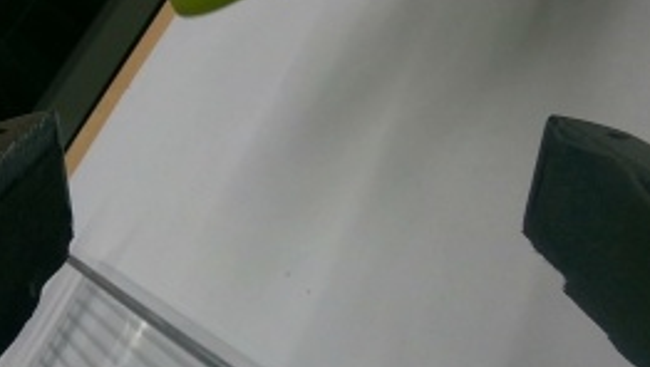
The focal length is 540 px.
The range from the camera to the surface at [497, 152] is 20.8 centimeters.
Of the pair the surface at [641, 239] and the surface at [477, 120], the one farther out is the surface at [477, 120].
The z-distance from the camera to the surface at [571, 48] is 21.4 centimeters.
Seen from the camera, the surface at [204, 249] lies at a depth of 27.8 centimeters.
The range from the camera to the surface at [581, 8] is 22.0 centimeters.
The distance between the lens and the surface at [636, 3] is 20.8 centimeters.
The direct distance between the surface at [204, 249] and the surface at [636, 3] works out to 21.4 centimeters.
